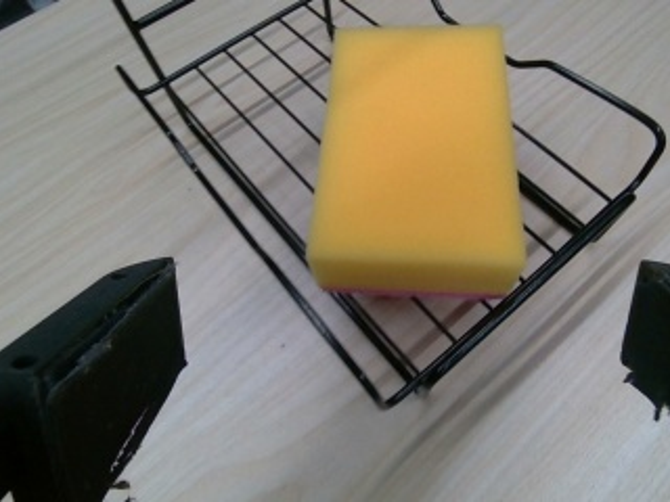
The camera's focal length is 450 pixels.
Q: Give the range difference of point [225, 126] relative to the sponge located at [417, 157].
(a) 10.5 centimetres
(b) 5.0 centimetres
(c) 7.2 centimetres
(d) 3.5 centimetres
A: a
Q: point [505, 364] or point [436, 367] nearer to camera
(a) point [436, 367]
(b) point [505, 364]
A: a
Q: Quick one: depth of point [482, 272]?
(a) 8.3 centimetres
(b) 25.3 centimetres
(c) 44.1 centimetres
(d) 14.4 centimetres
A: d
Q: what's the real distance point [214, 30] to the sponge located at [417, 157]
(a) 21.6 centimetres
(b) 35.2 centimetres
A: a
Q: Find the distance between point [214, 30] and the camera.
(a) 30.7 centimetres
(b) 59.6 centimetres
A: a
